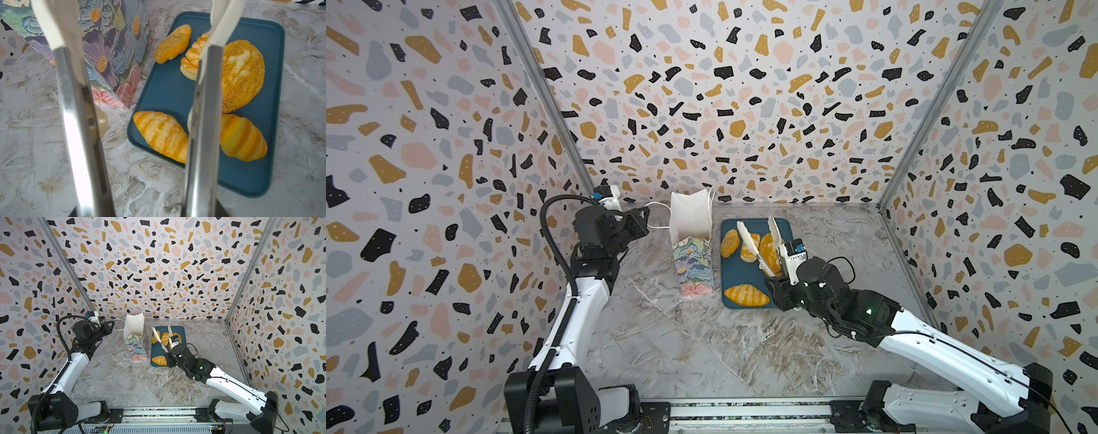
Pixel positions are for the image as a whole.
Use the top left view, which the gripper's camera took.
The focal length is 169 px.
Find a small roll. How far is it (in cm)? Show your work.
Location: (173, 43)
Endpoints: (167, 37), (182, 53)
Apparent size = sqrt((182 - 167)^2 + (53 - 37)^2) = 22 px
Real size: about 5.6 cm
Depth = focal length * real size / apparent size = 169 * 5.6 / 22 = 43.0 cm
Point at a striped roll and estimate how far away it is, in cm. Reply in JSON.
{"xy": [240, 138], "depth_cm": 27.2}
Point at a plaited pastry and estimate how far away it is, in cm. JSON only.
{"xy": [192, 60], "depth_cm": 36.5}
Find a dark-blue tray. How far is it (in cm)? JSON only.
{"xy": [171, 92], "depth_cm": 38.7}
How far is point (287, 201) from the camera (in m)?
0.267
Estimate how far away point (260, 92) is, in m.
0.348
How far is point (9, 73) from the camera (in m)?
0.543
